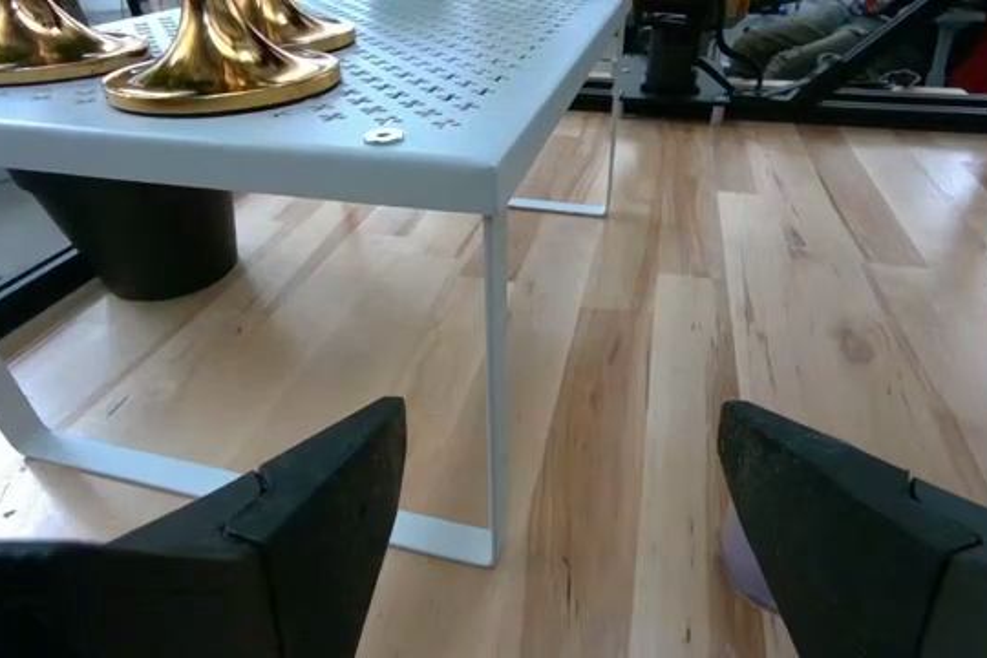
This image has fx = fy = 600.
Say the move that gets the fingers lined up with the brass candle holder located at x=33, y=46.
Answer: 0.172 meters left; 0.079 meters up.
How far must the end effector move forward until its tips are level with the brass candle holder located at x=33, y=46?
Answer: 0.119 meters.
